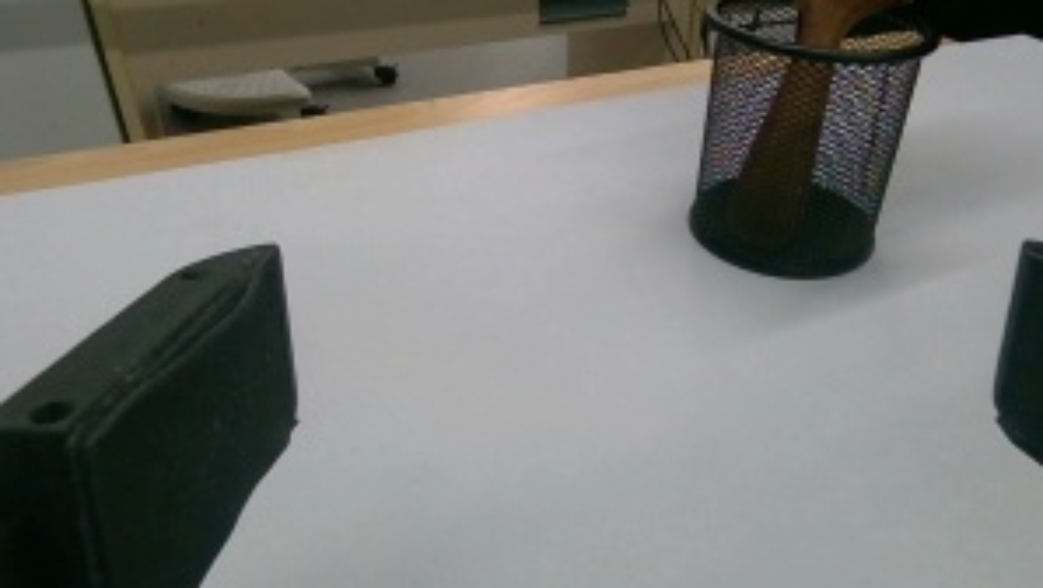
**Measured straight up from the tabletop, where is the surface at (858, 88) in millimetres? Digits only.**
83

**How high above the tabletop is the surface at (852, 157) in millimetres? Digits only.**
55

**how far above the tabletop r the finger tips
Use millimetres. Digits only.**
113

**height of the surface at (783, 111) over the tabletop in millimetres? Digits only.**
71

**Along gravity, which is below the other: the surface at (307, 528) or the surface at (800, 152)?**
surface at (307, 528)

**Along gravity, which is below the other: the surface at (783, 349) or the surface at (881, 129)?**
surface at (783, 349)

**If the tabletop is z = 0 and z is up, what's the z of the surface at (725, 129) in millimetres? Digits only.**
56

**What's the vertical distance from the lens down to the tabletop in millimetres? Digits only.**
177

